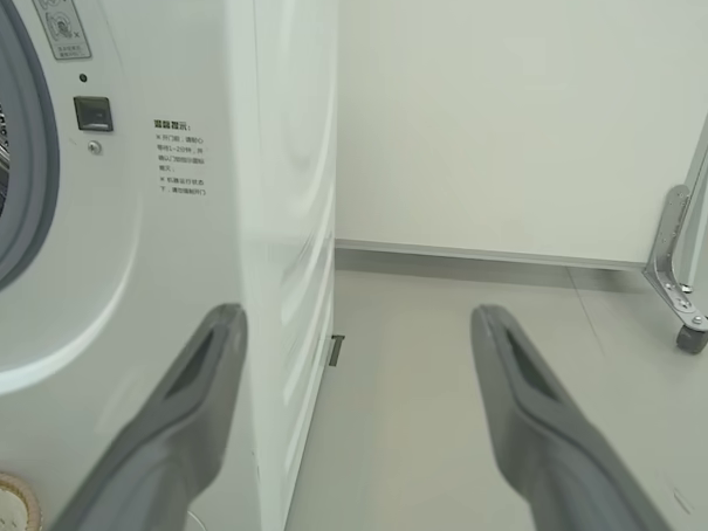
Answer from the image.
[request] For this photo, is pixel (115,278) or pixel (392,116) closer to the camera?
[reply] The nearer one is pixel (115,278).
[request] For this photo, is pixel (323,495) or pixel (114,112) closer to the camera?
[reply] The nearer one is pixel (114,112).
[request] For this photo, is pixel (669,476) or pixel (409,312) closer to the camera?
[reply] The nearer one is pixel (669,476).
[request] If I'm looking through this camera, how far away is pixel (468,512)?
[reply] 0.671 meters or so.
